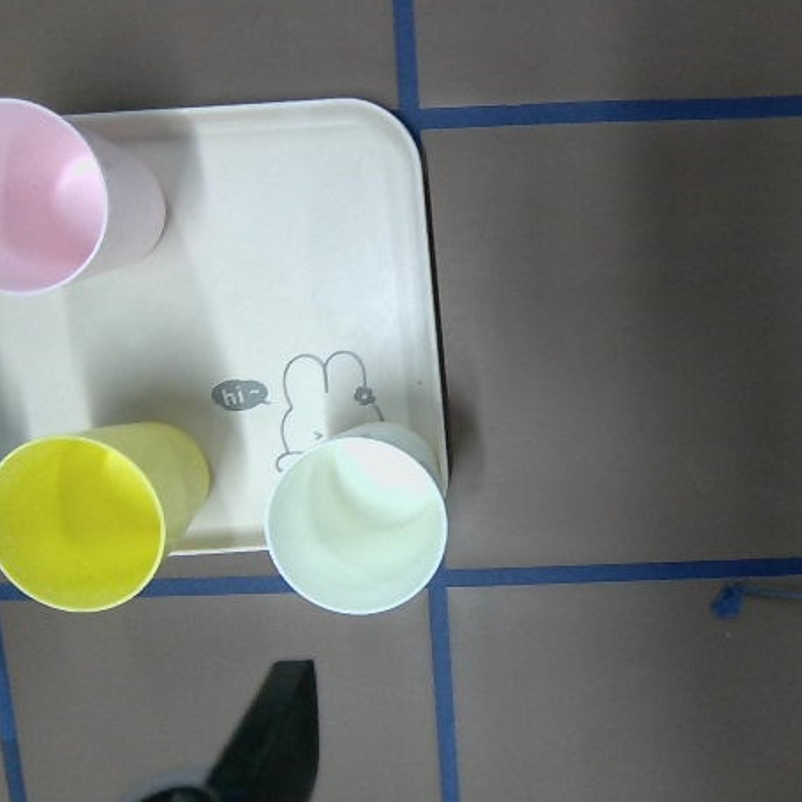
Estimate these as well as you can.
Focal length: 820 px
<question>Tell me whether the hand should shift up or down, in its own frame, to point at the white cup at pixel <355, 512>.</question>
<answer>Down.</answer>
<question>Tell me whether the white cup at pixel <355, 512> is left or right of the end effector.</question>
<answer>Left.</answer>
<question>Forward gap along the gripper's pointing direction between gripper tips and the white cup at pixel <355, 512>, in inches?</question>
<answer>About 10.4 inches.</answer>
